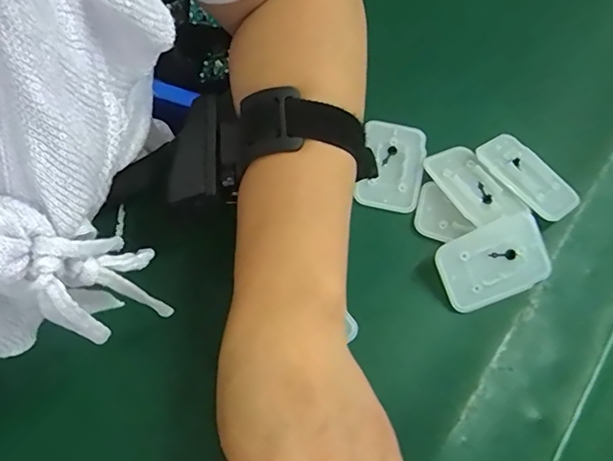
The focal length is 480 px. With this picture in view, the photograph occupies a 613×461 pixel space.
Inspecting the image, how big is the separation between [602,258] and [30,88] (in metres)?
0.317

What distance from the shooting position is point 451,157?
0.331 metres

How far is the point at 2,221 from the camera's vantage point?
0.148m

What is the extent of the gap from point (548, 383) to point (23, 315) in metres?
0.267

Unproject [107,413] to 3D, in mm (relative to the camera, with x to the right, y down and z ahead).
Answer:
(-113, 104, 275)

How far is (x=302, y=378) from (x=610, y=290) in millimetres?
209

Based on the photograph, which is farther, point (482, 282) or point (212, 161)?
point (482, 282)

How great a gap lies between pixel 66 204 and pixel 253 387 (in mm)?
100

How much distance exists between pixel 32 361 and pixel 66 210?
0.529 feet

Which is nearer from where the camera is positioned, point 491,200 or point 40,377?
point 40,377

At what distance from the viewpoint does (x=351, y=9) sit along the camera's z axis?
0.269 m

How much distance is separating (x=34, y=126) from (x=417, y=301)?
0.220 m

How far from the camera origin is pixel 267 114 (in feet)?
0.774

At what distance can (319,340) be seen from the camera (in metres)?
0.214

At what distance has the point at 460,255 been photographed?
11.29 inches

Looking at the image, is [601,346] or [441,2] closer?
[601,346]

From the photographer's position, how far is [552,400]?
26.2 cm

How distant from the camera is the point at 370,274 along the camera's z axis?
0.982 ft

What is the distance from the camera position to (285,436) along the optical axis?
0.189 metres

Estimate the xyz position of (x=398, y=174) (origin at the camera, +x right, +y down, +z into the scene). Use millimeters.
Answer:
(62, -38, 327)

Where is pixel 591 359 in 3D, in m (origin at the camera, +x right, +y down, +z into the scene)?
(0.159, 0.072, 0.270)

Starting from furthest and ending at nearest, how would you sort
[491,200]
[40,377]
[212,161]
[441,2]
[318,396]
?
[441,2], [491,200], [40,377], [212,161], [318,396]

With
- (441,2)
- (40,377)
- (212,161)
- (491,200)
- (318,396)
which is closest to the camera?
(318,396)
